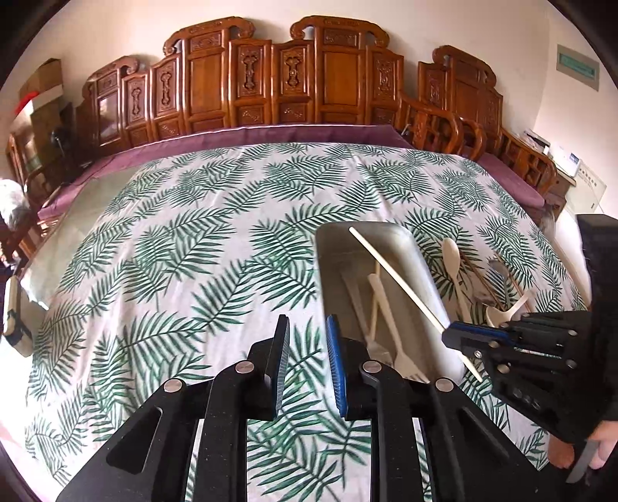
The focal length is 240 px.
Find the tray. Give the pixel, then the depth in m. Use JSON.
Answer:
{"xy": [328, 270], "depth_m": 0.296}

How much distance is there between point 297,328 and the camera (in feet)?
0.810

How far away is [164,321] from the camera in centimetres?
24.1

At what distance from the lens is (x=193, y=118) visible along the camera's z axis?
0.998m

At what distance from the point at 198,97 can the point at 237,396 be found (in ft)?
4.534

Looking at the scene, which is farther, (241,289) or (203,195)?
(203,195)

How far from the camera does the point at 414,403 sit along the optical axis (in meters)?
0.067

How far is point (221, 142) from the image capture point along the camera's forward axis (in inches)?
35.15

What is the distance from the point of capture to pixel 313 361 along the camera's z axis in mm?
223

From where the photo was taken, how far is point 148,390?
0.602 ft

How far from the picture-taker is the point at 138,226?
35.5 centimetres

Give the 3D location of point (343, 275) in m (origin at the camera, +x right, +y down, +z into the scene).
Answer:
(0.044, 0.016, 0.292)

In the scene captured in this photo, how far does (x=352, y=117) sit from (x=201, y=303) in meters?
1.202

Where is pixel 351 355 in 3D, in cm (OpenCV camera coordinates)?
(1.8, 3.8, 9.2)

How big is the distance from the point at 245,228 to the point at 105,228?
12.82 inches

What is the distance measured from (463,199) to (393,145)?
58.4cm

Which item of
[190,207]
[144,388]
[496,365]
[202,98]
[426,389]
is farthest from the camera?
[202,98]

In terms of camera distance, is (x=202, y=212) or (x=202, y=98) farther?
(x=202, y=98)
